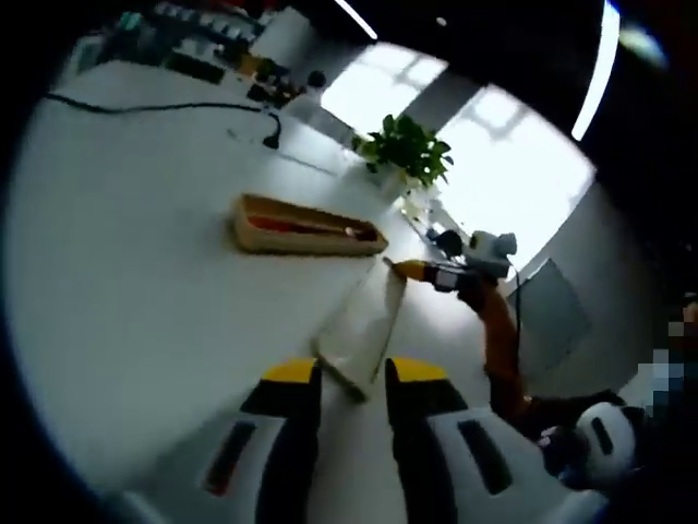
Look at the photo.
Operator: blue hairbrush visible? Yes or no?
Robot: No.
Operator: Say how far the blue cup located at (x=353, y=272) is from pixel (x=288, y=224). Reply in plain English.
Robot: I'd need a view that shows the blue cup, and this one doesn't.
Operator: If you measured straight from pixel (x=392, y=133) to the beige cutlery case located at (x=247, y=234) with a ruler, what would you get? Reply in plain English.
Robot: 37.5 inches
Operator: Give an estimate of the distance between the potted plant located at (x=407, y=150) and pixel (x=165, y=270). Reply in plain English.
Robot: approx 37.2 inches
Operator: How distant is pixel (x=480, y=110) from pixel (x=456, y=102)? Reply in plain English.
Robot: Roughly 13.0 inches.
Operator: What depth would a depth sensor at the camera report for pixel (x=346, y=337)? Reply in plain English.
Robot: Approximately 6.8 inches.
